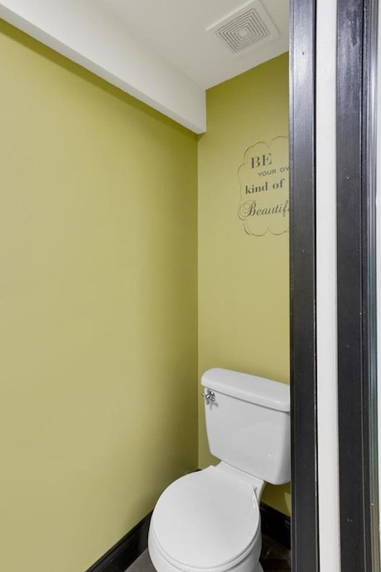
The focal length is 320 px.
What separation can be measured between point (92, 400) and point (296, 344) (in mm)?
991

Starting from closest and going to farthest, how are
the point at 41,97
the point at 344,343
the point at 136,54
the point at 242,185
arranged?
the point at 344,343
the point at 41,97
the point at 136,54
the point at 242,185

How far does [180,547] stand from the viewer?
3.47 ft

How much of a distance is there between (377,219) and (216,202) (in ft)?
3.92

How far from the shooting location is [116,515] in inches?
53.9

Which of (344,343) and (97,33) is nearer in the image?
(344,343)

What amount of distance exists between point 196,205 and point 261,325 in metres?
0.73

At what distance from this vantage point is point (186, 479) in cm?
138

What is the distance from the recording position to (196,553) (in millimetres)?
1040

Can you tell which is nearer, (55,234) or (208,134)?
(55,234)

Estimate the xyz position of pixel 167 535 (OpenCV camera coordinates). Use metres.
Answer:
(-0.08, 0.84, 1.10)

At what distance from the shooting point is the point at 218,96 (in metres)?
1.64

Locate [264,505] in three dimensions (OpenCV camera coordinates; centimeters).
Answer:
(35, 108, 164)

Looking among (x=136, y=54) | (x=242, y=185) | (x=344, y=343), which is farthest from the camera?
(x=242, y=185)

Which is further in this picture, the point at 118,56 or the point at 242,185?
the point at 242,185

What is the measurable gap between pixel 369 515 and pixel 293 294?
1.11ft

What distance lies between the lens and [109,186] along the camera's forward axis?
4.16 ft

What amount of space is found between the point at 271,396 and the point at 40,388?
892 mm

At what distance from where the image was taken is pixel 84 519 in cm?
124

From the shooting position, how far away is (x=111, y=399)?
132cm

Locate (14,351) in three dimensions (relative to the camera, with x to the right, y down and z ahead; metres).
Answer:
(-0.58, 0.21, 1.00)

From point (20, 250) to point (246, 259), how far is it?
104cm

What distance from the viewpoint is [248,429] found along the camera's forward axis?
55.0 inches
